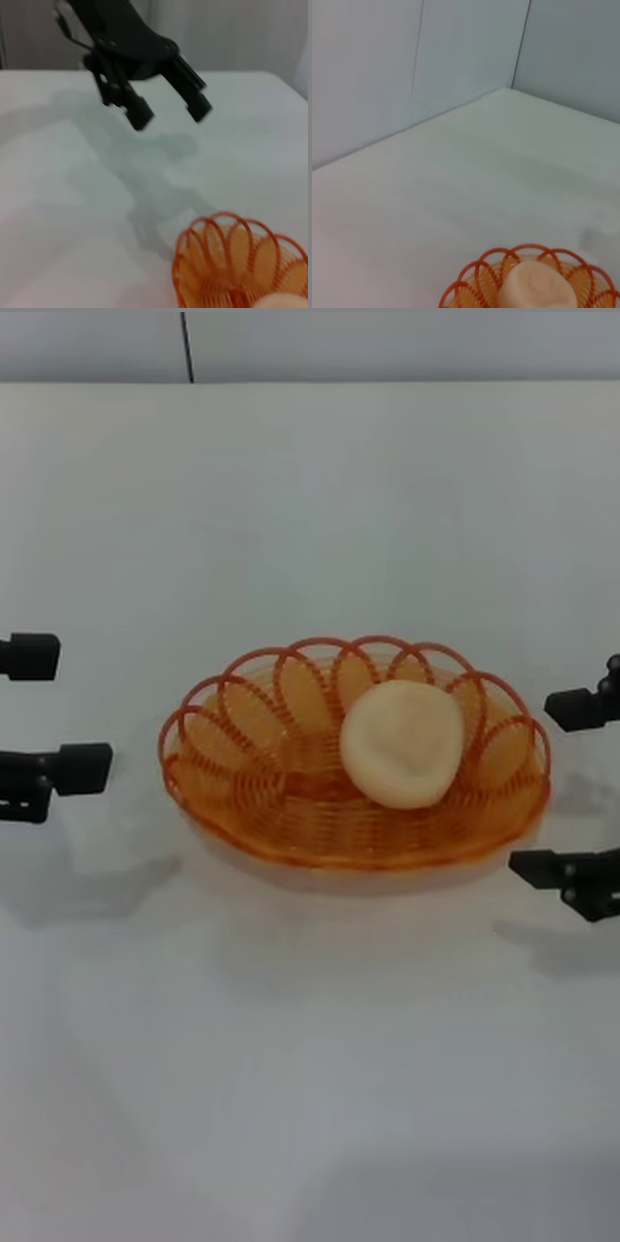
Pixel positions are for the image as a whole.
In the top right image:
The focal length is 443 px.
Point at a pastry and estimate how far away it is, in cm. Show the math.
Pixel: (535, 288)
Endpoints: (503, 284), (569, 284)
Size in the image = 569 - 503 = 66 px
Real size ~ 5.2 cm
Depth = focal length * real size / size in the image = 443 * 5.2 / 66 = 34.9 cm
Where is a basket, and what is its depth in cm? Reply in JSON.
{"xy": [468, 285], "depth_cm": 35.0}
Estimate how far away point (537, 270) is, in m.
0.358
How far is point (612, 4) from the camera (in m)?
0.892
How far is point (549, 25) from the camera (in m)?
0.953
